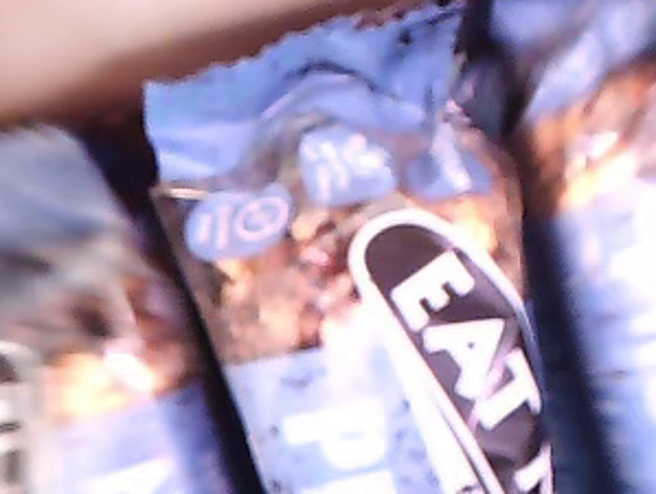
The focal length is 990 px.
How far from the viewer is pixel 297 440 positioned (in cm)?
11.4

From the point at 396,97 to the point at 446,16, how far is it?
0.011 m

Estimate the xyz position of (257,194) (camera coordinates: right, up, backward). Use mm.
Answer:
(-8, 6, -117)

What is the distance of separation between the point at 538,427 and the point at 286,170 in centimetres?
4.2

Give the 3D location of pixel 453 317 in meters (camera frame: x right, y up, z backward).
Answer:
(0.014, -0.008, -0.114)

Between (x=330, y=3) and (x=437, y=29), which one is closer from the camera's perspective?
(x=437, y=29)

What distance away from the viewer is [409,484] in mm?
112

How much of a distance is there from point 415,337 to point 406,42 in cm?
3.4

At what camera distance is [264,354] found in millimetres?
115

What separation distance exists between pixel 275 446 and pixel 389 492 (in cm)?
1.4

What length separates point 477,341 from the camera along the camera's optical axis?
11.4 centimetres

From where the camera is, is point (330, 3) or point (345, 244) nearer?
point (345, 244)

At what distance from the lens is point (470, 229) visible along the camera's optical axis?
0.115 meters

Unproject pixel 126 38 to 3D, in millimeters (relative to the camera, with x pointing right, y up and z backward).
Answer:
(-27, 28, -141)

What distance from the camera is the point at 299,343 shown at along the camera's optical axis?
0.115 m

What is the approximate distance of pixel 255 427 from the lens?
0.378 feet

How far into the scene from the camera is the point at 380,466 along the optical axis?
0.113 m

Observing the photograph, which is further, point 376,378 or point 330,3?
point 330,3

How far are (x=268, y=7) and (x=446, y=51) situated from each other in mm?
35

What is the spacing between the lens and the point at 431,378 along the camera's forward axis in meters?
0.113
